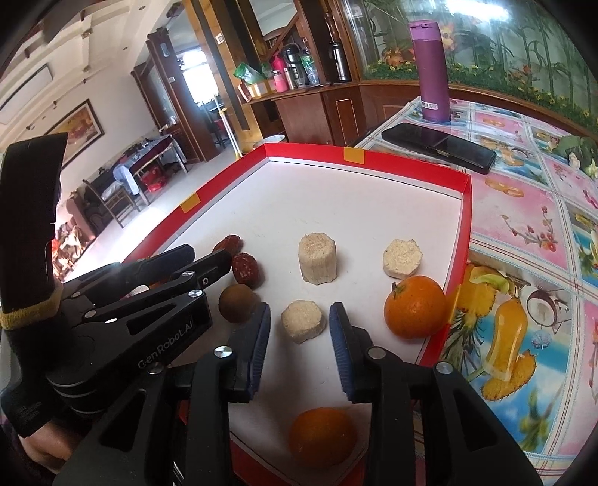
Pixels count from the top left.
**Would the beige chunk at (302,321) go between two walls 4 centimetres apart?
a. No b. Yes**
b

**Which one's further back, the black phone at (437,145) or the beige chunk at (302,321)?
a. the black phone b. the beige chunk**
a

**Guess how far the brown round fruit at (237,303) is from the lens.
a. 6.5 centimetres b. 9.4 centimetres c. 19.6 centimetres d. 13.6 centimetres**
d

